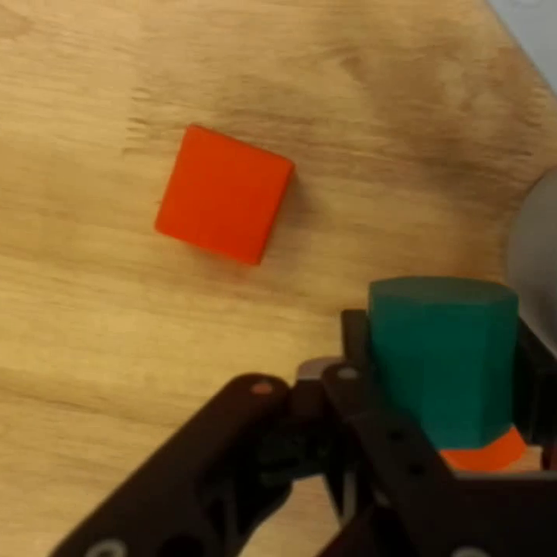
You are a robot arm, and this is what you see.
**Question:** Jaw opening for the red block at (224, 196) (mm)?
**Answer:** 32 millimeters

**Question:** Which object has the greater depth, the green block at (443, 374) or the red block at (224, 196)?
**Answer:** The red block

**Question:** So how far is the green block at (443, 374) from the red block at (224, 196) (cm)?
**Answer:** 7.9 centimeters

